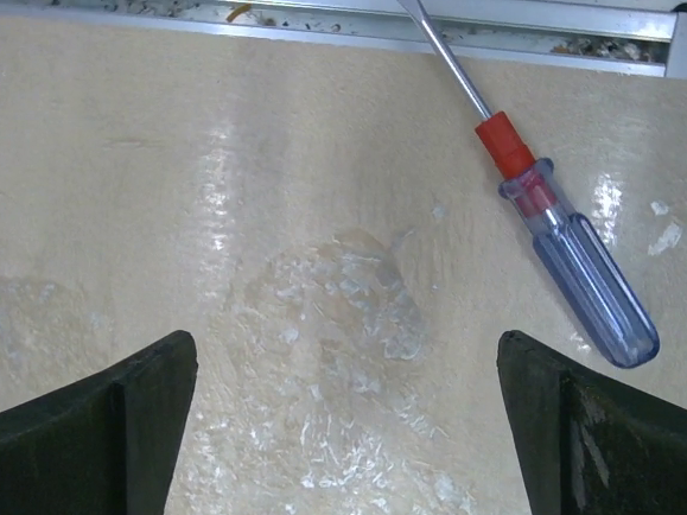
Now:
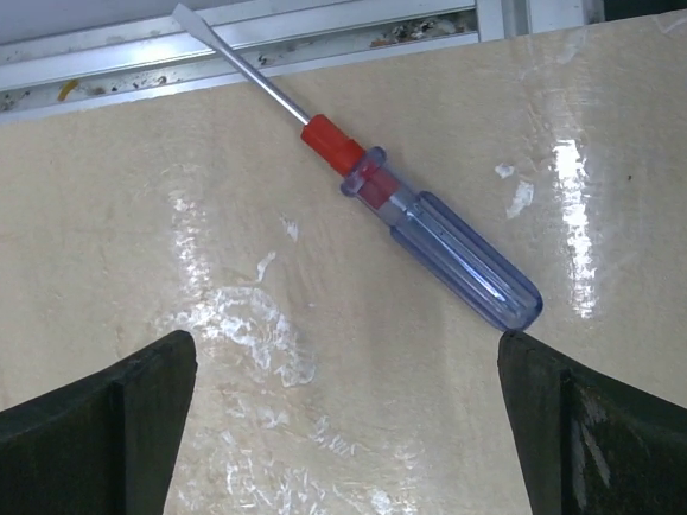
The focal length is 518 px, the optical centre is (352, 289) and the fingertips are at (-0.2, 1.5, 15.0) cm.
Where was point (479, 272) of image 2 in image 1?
[606, 301]
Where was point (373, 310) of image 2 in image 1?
[493, 307]
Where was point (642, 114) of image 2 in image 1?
out of view
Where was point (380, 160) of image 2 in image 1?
[546, 173]
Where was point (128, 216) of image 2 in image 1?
[280, 154]
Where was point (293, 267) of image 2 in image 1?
[428, 246]
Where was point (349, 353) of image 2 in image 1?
[457, 341]
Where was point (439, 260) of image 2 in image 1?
[570, 280]
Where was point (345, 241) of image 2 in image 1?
[486, 235]
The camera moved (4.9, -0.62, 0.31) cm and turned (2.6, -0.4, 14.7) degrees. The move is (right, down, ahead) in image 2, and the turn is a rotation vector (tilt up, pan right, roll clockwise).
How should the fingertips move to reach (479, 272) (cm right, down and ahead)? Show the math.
Match in image 1: (606, 301)
Lens distortion: small
With the camera's turn undone = (606, 301) rotated by (-2.6, 0.4, -14.7) degrees = (608, 259)
Disparity in x = 608 − 479 = 129 px
Pixels from centre = 608 − 352 = 256 px
Depth = (focal length × move right − pixels from centre × move ahead) / disparity = (518 × 4.9 − 256 × 0.31) / 129 = (2538.2 − 79.36) / 129 = 2458.84 / 129 = 19.1 cm
Right of the camera = (x − centre x) × depth / focal length = (479 − 352) × 19.1 / 518 = 4.7 cm
Down from the camera = (y − centre y) × depth / focal length = (272 − 289) × 19.1 / 518 = -0.6 cm
Offset = (right, down, depth) − fingertips = (4.7, -0.6, 19.1) − (-0.2, 1.5, 15.0) = (4.9, -2.1, 4.1) cm
Between the fingers? no
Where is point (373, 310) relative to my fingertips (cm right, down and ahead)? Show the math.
Match in image 1: (493, 307)
Lens distortion: small
With the camera's turn undone = (493, 307) rotated by (-2.6, 0.4, -14.7) degrees = (500, 293)
Disparity in x = 500 − 373 = 127 px
Pixels from centre = 500 − 352 = 148 px
Depth = (focal length × move right − pixels from centre × move ahead) / disparity = (518 × 4.9 − 148 × 0.31) / 127 = (2538.2 − 45.88) / 127 = 2492.32 / 127 = 19.6 cm
Right of the camera = (x − centre x) × depth / focal length = (373 − 352) × 19.6 / 518 = 0.8 cm
Down from the camera = (y − centre y) × depth / focal length = (310 − 289) × 19.6 / 518 = 0.8 cm
Offset = (right, down, depth) − fingertips = (0.8, 0.8, 19.6) − (-0.2, 1.5, 15.0) = (1.0, -0.7, 4.6) cm
Between the fingers? no
